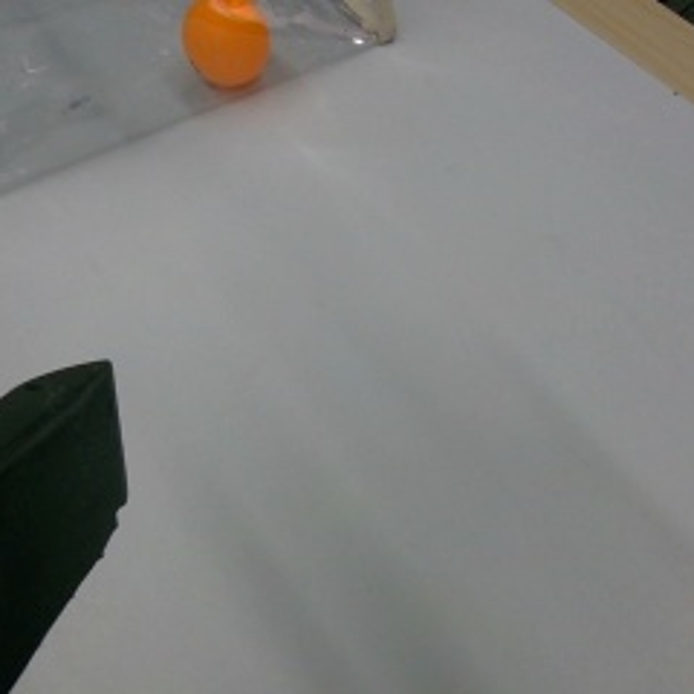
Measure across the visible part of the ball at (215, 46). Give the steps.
Actual span ~ 3.9 cm
Endpoints: (183, 46), (270, 46)
Apparent span = 270 - 183 = 87 px
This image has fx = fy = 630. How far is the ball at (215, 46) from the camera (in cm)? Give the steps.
Depth = focal length * actual span / apparent span = 630 * 3.9 / 87 = 28.2 cm
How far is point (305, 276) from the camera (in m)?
0.253
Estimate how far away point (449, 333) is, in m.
0.245
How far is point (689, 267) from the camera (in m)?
0.273
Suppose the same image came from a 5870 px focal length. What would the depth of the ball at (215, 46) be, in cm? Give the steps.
Depth = focal length * actual span / apparent span = 5870 * 3.9 / 87 = 263.1 cm
